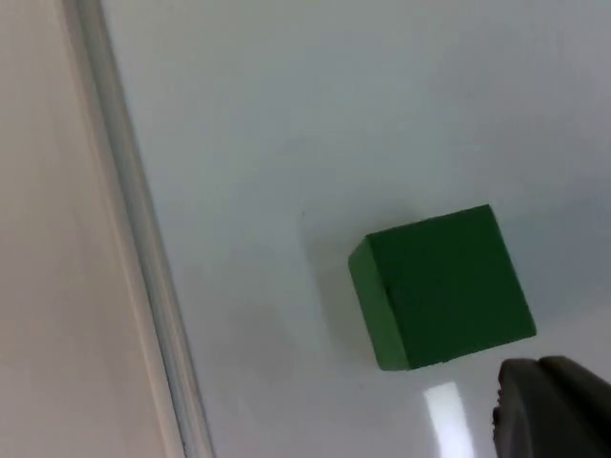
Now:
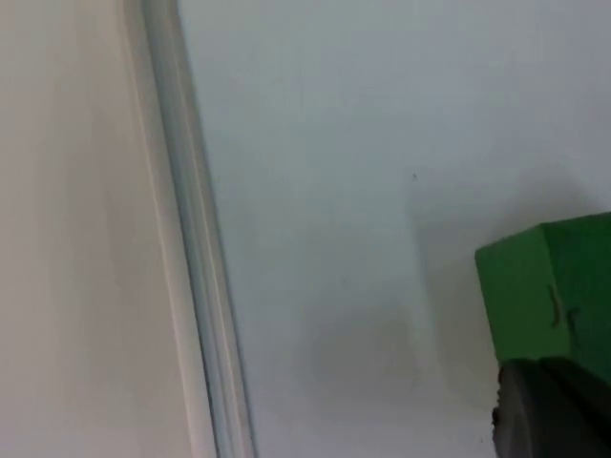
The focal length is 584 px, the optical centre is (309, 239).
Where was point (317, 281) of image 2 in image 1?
[239, 290]
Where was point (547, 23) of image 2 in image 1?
[385, 100]
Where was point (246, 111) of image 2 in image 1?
[180, 175]
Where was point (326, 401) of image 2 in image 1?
[252, 373]
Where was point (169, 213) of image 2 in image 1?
[129, 252]
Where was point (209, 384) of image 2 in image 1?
[167, 369]
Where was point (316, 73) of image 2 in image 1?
[228, 146]
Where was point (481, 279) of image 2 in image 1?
[352, 278]
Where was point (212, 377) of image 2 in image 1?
[169, 365]
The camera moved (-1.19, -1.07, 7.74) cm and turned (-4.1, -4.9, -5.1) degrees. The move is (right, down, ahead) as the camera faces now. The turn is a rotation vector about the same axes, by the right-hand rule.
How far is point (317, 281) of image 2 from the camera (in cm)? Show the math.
Match in image 1: (239, 290)
Lens distortion: small
Corrected for the turn = (239, 290) rotated by (4.1, 4.9, 5.1) degrees = (287, 244)
Parallax in y = 244 - 281 = -37 px
Pixels from centre = 244 - 239 = 5 px
Depth = (focal length * move down - pixels from centre * move ahead) / parallax = (584 * (-1.07) - 5 * 7.74) / (-37) = (-624.88 - 38.7) / (-37) = -663.58 / (-37) = 17.9 cm
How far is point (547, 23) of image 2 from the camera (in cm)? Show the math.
Match in image 1: (385, 100)
Lens distortion: small
Corrected for the turn = (385, 100) rotated by (4.1, 4.9, 5.1) degrees = (453, 62)
Parallax in x = 453 - 547 = -94 px
Pixels from centre = 453 - 309 = 144 px
Depth = (focal length * move right - pixels from centre * move ahead) / parallax = (584 * (-1.19) - 144 * 7.74) / (-94) = (-694.96 - 1114.56) / (-94) = -1809.52 / (-94) = 19.3 cm
